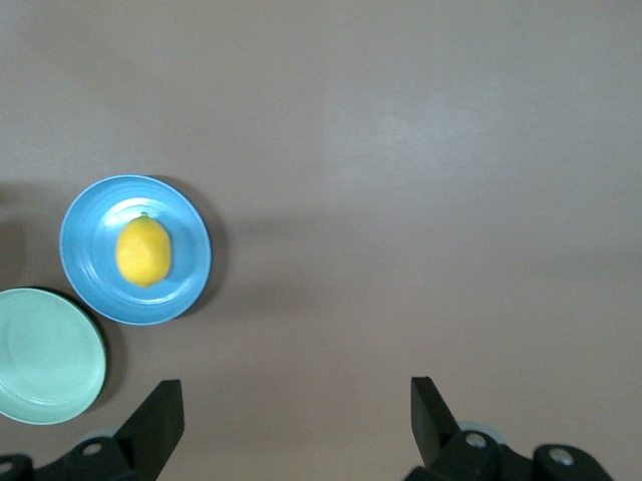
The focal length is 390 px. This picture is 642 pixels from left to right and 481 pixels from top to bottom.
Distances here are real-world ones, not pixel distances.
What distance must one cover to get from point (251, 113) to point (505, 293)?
39.9 cm

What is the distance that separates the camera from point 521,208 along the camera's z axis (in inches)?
19.18

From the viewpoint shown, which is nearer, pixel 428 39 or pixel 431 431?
pixel 431 431

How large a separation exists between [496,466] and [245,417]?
518mm

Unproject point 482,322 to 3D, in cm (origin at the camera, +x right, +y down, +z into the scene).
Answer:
(21.0, 10.6, 51.2)

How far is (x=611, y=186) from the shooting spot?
477mm

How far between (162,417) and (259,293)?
393 millimetres

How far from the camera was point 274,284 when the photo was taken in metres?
0.518

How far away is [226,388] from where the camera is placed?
54.5 cm

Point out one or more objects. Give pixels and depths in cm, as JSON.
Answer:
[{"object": "lemon", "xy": [143, 252], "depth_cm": 45.9}, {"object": "blue plate", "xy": [90, 286], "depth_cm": 51.5}]

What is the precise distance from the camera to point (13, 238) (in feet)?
1.724

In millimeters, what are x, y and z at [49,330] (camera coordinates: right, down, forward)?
(-380, 123, 534)

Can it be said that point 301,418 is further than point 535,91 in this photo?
Yes

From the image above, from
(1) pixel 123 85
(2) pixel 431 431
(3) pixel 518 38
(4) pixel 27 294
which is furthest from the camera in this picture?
(4) pixel 27 294

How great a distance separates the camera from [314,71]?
47.4cm

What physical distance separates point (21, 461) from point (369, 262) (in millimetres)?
433

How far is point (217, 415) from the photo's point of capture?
55.2 cm

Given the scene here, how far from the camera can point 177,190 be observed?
0.504m
